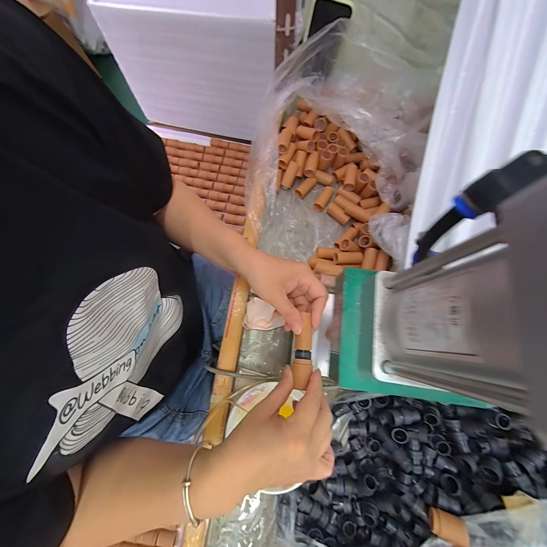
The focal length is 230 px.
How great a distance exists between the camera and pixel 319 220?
1.480 ft

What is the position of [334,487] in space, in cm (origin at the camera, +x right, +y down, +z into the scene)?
(8.5, 29.9, 32.4)

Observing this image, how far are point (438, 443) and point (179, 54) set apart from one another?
95.1 cm

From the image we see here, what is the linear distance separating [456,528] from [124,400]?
416mm

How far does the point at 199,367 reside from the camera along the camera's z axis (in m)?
0.443

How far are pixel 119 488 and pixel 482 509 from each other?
0.413 metres

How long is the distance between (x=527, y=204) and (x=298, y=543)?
427mm

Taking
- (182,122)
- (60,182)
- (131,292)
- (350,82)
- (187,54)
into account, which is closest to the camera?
(60,182)

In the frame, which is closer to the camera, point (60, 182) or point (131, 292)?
point (60, 182)

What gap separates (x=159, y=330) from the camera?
0.295m

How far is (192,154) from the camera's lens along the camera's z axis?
69.6 centimetres

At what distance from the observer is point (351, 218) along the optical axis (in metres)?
0.433

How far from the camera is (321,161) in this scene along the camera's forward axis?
0.444 meters

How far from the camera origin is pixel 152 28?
553mm

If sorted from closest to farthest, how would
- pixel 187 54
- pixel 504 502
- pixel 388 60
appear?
pixel 504 502, pixel 388 60, pixel 187 54

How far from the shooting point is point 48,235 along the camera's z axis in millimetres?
158

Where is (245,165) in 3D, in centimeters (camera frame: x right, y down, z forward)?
(-8.2, -31.8, 68.1)

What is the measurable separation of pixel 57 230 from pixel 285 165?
382mm

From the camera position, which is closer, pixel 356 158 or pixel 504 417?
pixel 504 417

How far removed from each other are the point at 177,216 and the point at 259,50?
1.534ft

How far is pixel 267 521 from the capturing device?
32.7cm

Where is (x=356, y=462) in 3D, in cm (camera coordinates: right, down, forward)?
(11.9, 27.0, 33.2)

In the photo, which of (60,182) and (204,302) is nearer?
(60,182)
